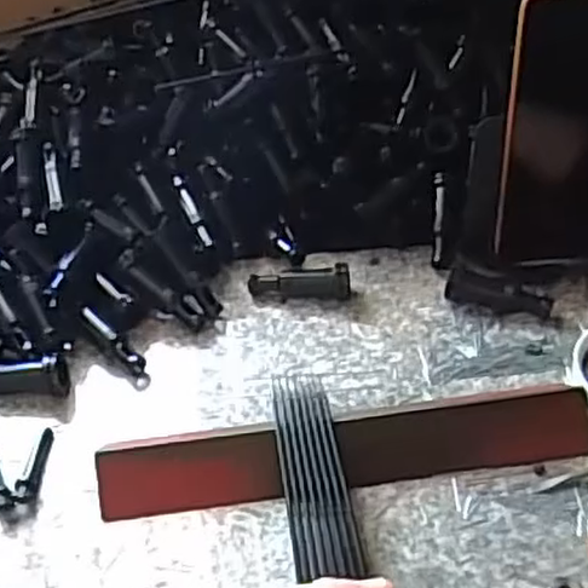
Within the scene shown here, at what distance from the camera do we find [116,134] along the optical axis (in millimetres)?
610

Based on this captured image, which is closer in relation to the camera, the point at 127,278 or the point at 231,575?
the point at 231,575

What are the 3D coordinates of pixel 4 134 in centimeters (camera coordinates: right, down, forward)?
(-20.1, -11.1, 59.3)

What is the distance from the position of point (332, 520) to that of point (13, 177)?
1.105 ft

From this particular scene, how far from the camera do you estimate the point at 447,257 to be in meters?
0.58

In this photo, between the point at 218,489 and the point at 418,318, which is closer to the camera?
the point at 218,489

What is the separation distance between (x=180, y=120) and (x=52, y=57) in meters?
0.14

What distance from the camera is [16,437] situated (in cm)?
49.1

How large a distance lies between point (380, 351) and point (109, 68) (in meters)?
0.30

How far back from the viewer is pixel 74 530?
0.45 metres

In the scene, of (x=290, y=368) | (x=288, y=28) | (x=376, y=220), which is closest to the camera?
(x=290, y=368)

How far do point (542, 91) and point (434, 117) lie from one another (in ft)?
1.02

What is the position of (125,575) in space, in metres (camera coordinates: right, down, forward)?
(-0.084, 0.139, 0.424)

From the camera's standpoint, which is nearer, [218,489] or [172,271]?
[218,489]

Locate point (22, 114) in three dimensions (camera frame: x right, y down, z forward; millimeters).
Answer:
(-196, -129, 614)

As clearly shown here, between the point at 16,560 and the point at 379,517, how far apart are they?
0.18 meters

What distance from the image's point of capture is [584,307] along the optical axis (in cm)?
54.5

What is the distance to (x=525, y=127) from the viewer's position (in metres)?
0.85

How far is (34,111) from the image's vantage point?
2.020 feet

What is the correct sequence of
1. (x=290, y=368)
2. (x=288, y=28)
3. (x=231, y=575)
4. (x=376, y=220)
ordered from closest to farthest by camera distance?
(x=231, y=575) < (x=290, y=368) < (x=376, y=220) < (x=288, y=28)

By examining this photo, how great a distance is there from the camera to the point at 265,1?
2.091 ft

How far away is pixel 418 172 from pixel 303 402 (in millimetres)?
220

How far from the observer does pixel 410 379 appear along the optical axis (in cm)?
50.8
